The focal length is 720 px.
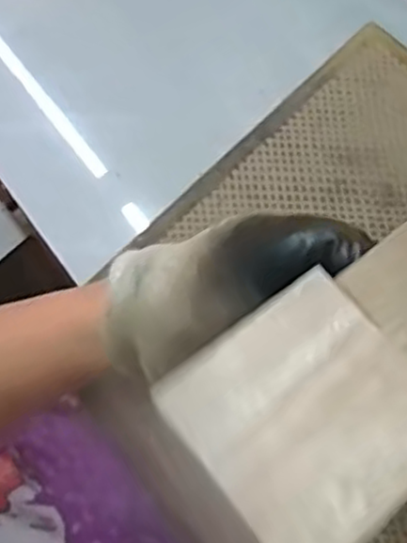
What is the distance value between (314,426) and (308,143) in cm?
21.8

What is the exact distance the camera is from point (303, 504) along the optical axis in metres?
0.265

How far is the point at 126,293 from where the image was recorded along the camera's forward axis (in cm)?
33.7

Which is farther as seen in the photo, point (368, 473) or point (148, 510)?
point (148, 510)

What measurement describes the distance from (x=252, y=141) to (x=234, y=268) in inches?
5.92

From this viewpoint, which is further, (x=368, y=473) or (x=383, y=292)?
(x=383, y=292)

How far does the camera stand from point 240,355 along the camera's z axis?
0.292m

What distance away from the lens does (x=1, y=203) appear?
724mm

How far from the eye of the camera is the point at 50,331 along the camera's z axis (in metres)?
0.350

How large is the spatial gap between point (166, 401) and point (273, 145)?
0.696 ft

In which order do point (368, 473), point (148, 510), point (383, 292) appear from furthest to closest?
1. point (148, 510)
2. point (383, 292)
3. point (368, 473)

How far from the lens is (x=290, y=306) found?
299 millimetres

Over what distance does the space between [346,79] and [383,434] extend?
26.0 centimetres

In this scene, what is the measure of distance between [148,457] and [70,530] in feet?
0.343

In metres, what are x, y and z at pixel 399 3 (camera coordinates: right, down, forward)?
(0.142, -0.195, 0.490)

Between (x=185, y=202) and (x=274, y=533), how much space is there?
0.225 meters

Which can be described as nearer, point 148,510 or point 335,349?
point 335,349

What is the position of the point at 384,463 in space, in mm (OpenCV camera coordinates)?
(67, 69, 268)

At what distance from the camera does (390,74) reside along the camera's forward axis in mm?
451

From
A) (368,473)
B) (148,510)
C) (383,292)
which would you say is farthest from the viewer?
(148,510)

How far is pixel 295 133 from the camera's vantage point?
0.446 metres

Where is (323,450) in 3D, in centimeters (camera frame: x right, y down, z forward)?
(4.5, 6.5, 27.3)

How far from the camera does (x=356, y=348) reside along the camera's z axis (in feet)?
0.947
